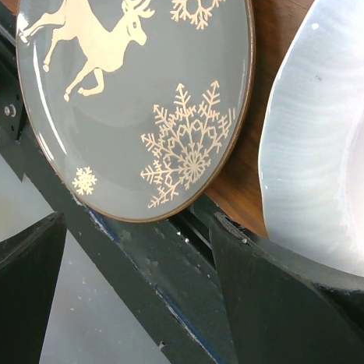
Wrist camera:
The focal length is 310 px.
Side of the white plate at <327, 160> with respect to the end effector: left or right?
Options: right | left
right
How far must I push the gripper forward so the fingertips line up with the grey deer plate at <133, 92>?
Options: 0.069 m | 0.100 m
0.100 m
